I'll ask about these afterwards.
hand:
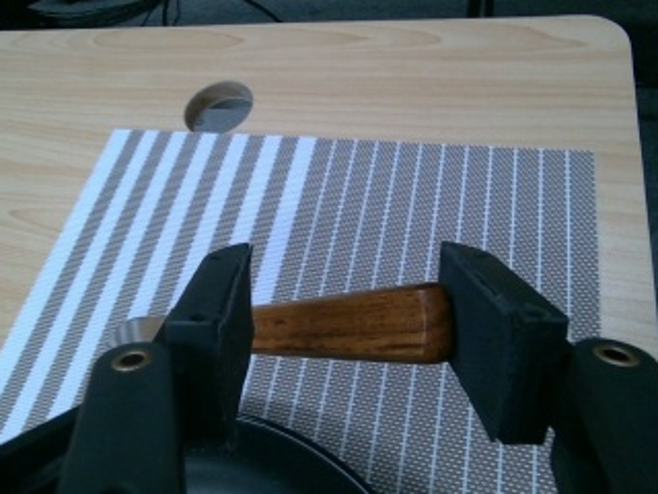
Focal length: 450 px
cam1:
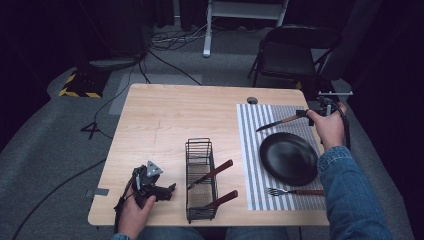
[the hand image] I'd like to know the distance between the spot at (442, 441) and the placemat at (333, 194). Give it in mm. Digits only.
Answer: 138
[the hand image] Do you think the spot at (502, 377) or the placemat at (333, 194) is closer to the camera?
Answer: spot at (502, 377)
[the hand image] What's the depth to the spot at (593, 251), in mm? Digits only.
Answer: 219
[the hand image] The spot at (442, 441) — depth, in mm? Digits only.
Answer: 190
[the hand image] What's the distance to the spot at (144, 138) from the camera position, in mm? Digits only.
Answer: 301
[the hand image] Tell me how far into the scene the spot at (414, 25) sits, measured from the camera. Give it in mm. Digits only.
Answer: 309
